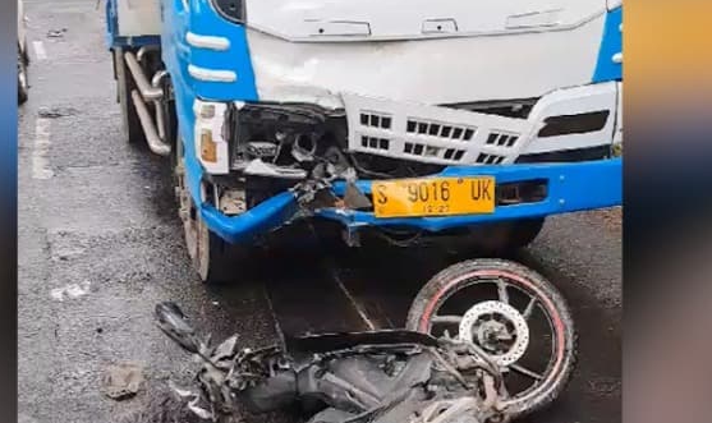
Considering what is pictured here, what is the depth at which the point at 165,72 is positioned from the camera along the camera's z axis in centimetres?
607

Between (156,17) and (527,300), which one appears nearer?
(527,300)

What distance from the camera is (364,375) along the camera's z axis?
3.52m

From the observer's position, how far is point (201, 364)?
3735 mm

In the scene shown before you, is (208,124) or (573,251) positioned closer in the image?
(208,124)

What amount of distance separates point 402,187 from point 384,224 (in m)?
0.16

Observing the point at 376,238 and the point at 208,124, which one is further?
the point at 376,238

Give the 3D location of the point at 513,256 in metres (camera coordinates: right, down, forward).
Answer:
(0.75, 0.21, 5.67)

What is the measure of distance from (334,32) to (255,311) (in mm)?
1446

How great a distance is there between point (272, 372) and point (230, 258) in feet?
5.45

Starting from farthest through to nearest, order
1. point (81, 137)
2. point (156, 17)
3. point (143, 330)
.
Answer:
1. point (81, 137)
2. point (156, 17)
3. point (143, 330)

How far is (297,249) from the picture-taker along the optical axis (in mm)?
5902

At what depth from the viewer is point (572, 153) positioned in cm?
445

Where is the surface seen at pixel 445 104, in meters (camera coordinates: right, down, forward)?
(0.32, -0.39, 4.29)

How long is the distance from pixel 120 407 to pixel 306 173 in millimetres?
1077

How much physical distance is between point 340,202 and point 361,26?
635 millimetres

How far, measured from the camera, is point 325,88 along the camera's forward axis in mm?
4227

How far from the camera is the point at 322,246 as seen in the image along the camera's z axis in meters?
5.96

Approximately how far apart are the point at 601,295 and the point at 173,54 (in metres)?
2.19

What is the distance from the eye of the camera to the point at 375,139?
427cm

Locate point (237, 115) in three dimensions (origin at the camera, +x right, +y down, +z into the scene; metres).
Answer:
(-0.43, -0.35, 4.29)

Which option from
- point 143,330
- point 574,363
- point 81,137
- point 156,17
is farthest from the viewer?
point 81,137

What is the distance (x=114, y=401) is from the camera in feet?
14.0
